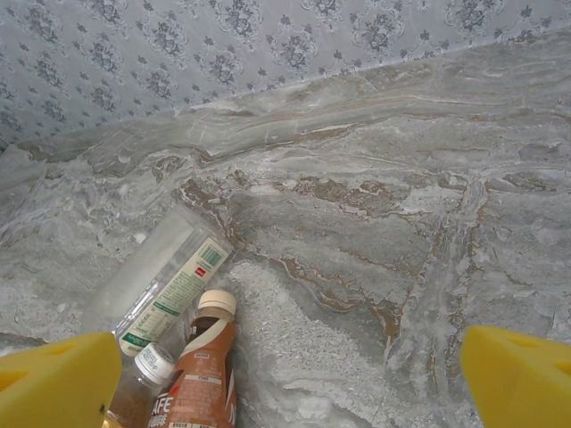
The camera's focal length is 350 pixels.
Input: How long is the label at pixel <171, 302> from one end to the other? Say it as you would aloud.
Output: five inches
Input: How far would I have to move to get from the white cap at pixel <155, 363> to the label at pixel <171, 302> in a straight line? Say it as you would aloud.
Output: two inches
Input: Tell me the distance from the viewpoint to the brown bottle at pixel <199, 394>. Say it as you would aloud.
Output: nine inches
